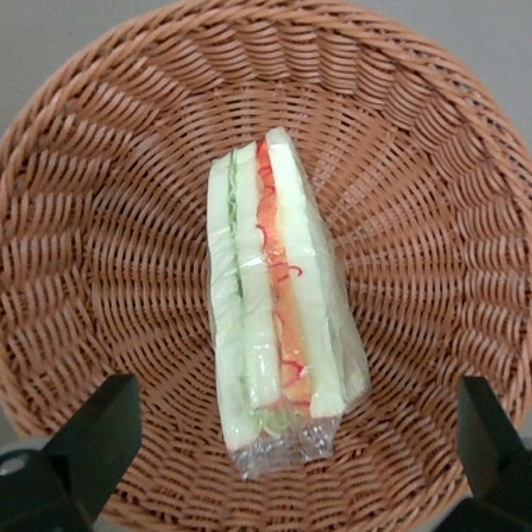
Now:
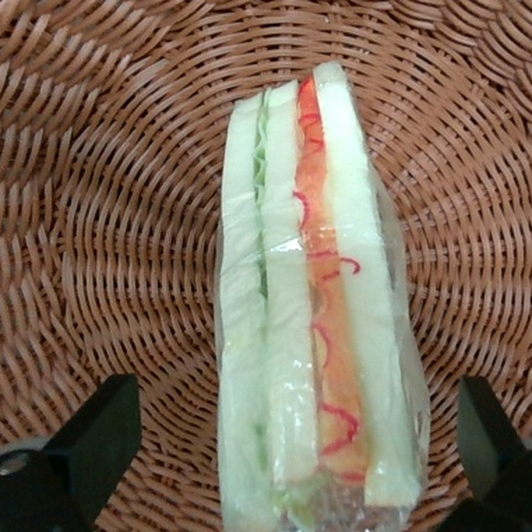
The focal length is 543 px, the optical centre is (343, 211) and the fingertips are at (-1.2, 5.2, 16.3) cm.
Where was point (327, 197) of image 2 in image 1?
[278, 226]
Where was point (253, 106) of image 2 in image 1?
[225, 164]
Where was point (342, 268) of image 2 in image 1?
[290, 273]
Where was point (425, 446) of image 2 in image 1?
[357, 385]
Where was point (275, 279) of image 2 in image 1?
[246, 284]
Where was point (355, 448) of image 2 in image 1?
[302, 383]
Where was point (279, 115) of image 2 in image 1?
[244, 169]
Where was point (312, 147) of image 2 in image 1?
[267, 191]
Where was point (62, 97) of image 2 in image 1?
[84, 168]
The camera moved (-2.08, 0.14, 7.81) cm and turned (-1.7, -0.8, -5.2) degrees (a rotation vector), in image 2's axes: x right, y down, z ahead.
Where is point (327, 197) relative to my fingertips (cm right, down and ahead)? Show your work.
Match in image 1: (278, 226)
Lens distortion: small
With the camera's turn undone = (278, 226) rotated by (1.7, 0.8, 5.2) degrees = (285, 204)
Shift in x = 285 - 327 = -42 px
Pixels from centre = 285 - 343 = -58 px
Depth = (focal length × move right - pixels from centre × move ahead) / shift = (543 × (-2.08) - (-58) × 7.81) / (-42) = (-1129.44 - (-452.98)) / (-42) = -676.46 / (-42) = 16.1 cm
Right of the camera = (x - centre x) × depth / focal length = (327 - 343) × 16.1 / 543 = -0.5 cm
Down from the camera = (y - centre y) × depth / focal length = (197 - 211) × 16.1 / 543 = -0.4 cm
From the fingertips = (right, down, depth) - fingertips = (-0.5, -0.4, 16.1) - (-1.2, 5.2, 16.3) = (0.7, -5.6, -0.2) cm
If I closed now, would that point be between the fingertips? no
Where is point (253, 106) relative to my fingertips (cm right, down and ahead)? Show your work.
Match in image 1: (225, 164)
Lens distortion: small
With the camera's turn undone = (225, 164) rotated by (1.7, 0.8, 5.2) degrees = (238, 138)
Shift in y = 138 - 106 = 32 px
Pixels from centre = 138 - 211 = -73 px
Depth = (focal length × move down - pixels from centre × move ahead) / shift = (543 × 0.14 - (-73) × 7.81) / 32 = (76.02 - (-570.13)) / 32 = 646.15 / 32 = 20.2 cm
Right of the camera = (x - centre x) × depth / focal length = (253 - 343) × 20.2 / 543 = -3.3 cm
Down from the camera = (y - centre y) × depth / focal length = (106 - 211) × 20.2 / 543 = -3.9 cm
From the fingertips = (right, down, depth) - fingertips = (-3.3, -3.9, 20.2) - (-1.2, 5.2, 16.3) = (-2.1, -9.1, 3.9) cm
If I closed now, would that point be between the fingertips? no
